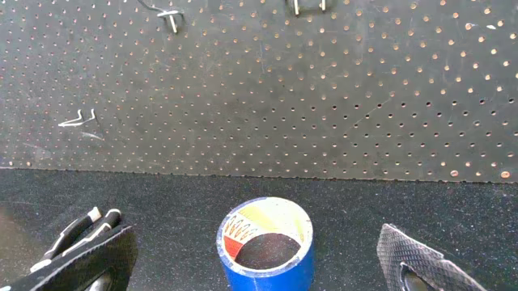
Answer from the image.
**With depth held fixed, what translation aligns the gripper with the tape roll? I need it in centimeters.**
Right 0.5 cm and down 14.6 cm

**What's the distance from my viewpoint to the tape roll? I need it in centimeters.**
29.2 cm

